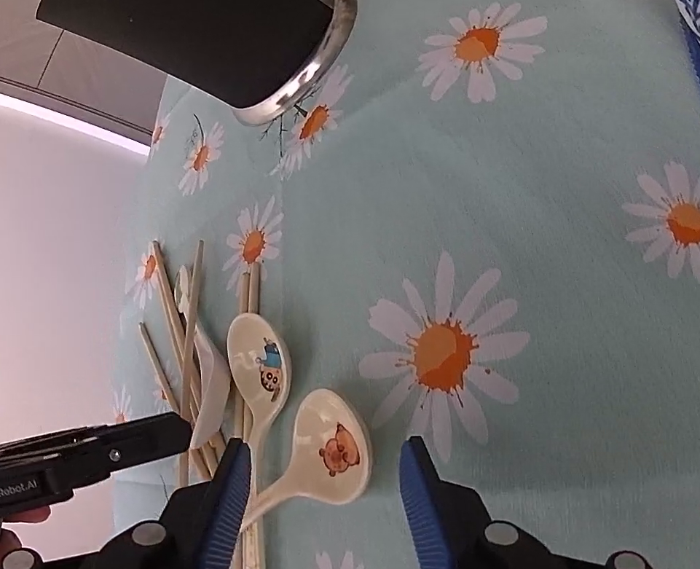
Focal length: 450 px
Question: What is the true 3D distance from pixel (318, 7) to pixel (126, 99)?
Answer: 1478 mm

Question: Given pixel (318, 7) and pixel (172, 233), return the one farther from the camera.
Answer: pixel (172, 233)

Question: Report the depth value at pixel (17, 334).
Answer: 1106 mm

